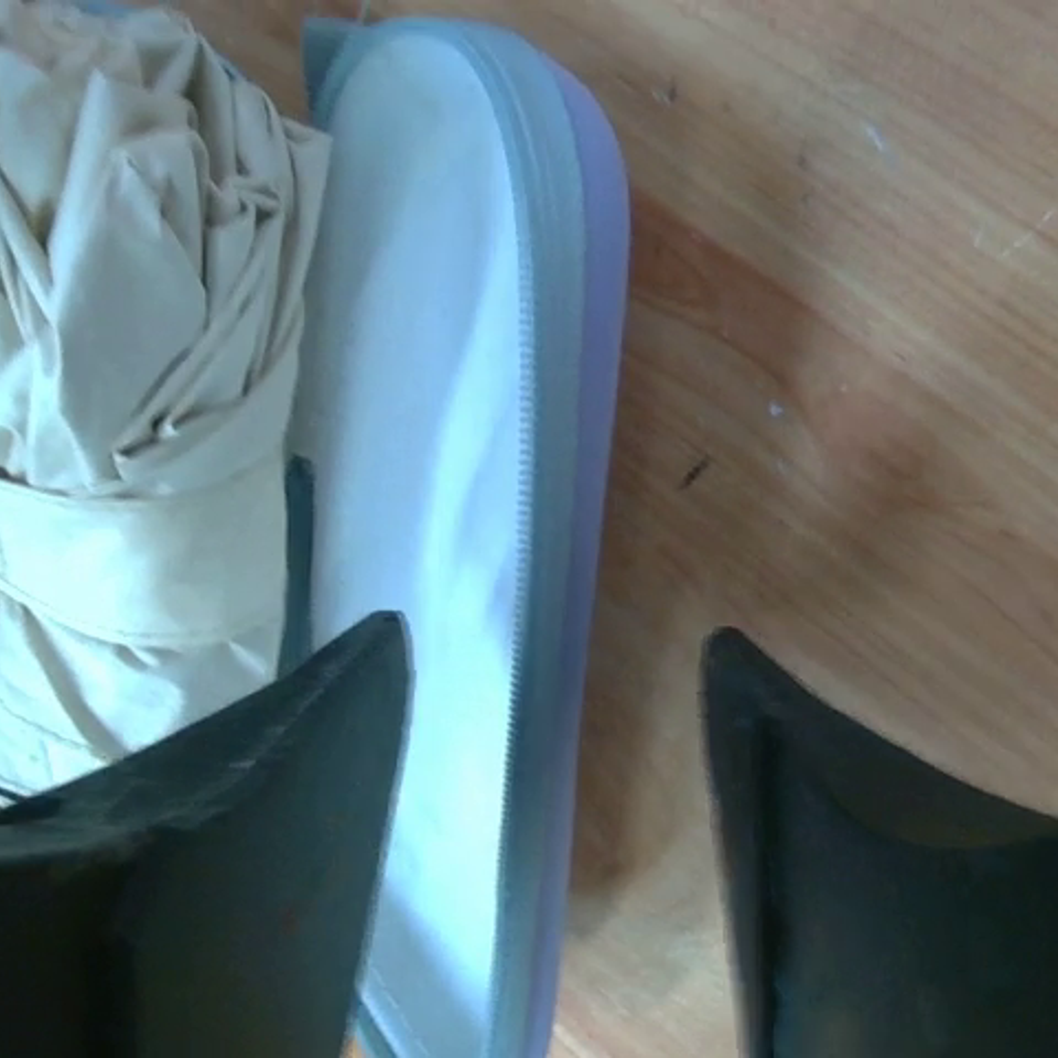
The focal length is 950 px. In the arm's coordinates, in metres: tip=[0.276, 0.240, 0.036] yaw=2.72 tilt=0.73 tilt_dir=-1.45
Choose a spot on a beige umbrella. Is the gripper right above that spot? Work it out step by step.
Beige umbrella: at (58, 428)
Where the gripper would land: (552, 638)
Error right in the image ≈ -0.058 m
Error up in the image ≈ 0.036 m
Image right, in the arm's axes = (cos(yaw), sin(yaw)) = (cos(2.72), sin(2.72)) = (-0.912, 0.409)
Image up, in the arm's axes = (-sin(yaw), cos(yaw)) = (-0.409, -0.912)
Move = error right × image right + error up × image up = -0.058 × (-0.912, 0.409) + 0.036 × (-0.409, -0.912) = (0.038, -0.057) m
Goal = tip + move = (0.276, 0.240) + (0.038, -0.057) = (0.314, 0.183) m
Distance to move = √(0.038² + (-0.057)²) = 0.069 m
Lined up (within 0.02 m)? 0.069 ≥ 0.02, so no
